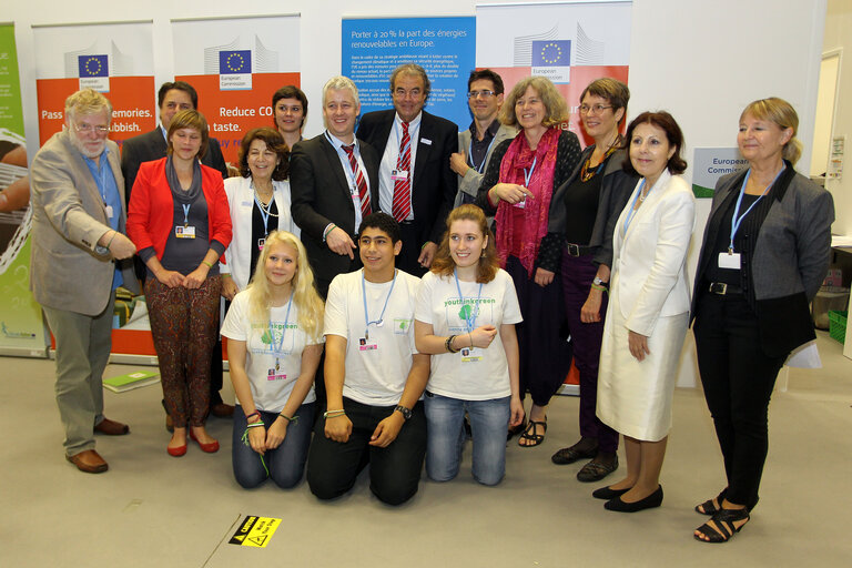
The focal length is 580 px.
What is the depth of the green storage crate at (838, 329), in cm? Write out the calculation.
Endpoints: (837, 310), (837, 342)
Physical size ≈ 31.0 cm
Size in the image = 342 - 310 = 32 px
Depth = focal length · physical size / size in the image = 580 · 31.0 / 32 = 561.9 cm
